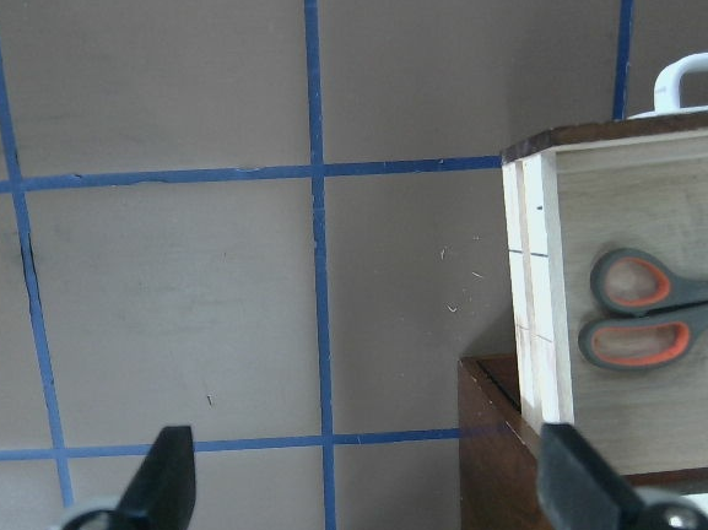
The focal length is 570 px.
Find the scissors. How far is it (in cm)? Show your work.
Location: (632, 285)
Opposite edges: (635, 370), (657, 259)
Size in pixels = √((657 - 635)² + (370 - 259)²) = 113 px
Physical size ≈ 7.1 cm
Depth = focal length × physical size / size in pixels = 570 × 7.1 / 113 = 35.8 cm
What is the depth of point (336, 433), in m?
0.51
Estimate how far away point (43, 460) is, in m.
0.51
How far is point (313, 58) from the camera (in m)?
0.44
